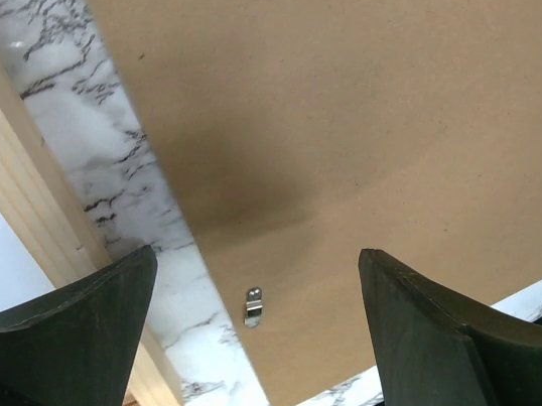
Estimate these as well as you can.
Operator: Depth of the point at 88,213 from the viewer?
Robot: 13.8 cm
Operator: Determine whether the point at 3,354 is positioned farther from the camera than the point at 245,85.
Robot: No
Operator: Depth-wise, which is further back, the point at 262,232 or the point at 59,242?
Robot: The point at 262,232
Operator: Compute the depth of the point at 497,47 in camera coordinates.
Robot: 16.2 cm
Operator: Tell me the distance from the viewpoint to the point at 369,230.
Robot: 19.0 cm
